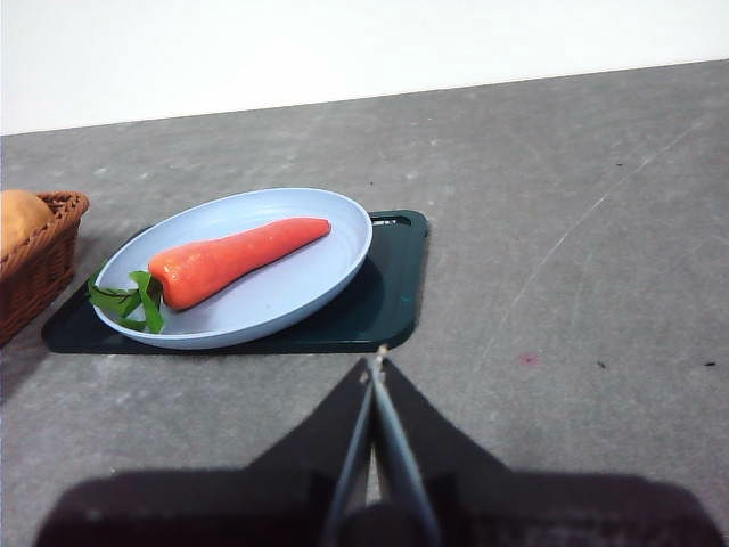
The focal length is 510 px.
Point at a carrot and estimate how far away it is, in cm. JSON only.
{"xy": [194, 270], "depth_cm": 34.2}
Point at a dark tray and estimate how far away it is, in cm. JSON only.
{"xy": [373, 313], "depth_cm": 33.0}
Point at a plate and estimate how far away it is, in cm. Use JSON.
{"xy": [285, 291], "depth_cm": 35.9}
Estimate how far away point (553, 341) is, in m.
0.292
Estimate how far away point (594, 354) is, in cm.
27.9
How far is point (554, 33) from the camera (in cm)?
65.8
